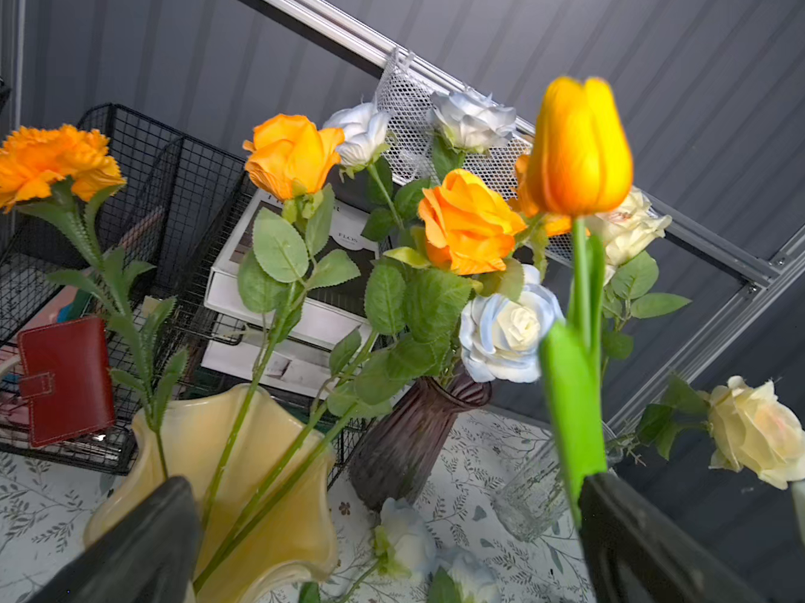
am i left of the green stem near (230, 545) No.
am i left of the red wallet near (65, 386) No.
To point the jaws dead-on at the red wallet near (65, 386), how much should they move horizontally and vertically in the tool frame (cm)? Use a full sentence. To center the red wallet near (65, 386) on the tool axis, the gripper moves 30.9 centimetres to the left and 18.9 centimetres down.
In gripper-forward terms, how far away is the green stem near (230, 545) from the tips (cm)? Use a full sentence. Only counting the approach direction, the green stem near (230, 545) is forward of the fingertip plane by 11.6 centimetres.
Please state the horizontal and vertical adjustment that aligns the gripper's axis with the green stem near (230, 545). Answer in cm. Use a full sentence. In the gripper's frame, pointing the fingers straight at the green stem near (230, 545) calls for a shift of 11.3 centimetres to the left and 21.9 centimetres down.
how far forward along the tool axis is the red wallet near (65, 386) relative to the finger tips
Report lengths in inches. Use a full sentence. Along the gripper's pointing direction, the red wallet near (65, 386) lies ahead of the fingertips by 9.4 inches.
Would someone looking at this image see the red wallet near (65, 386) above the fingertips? Yes.
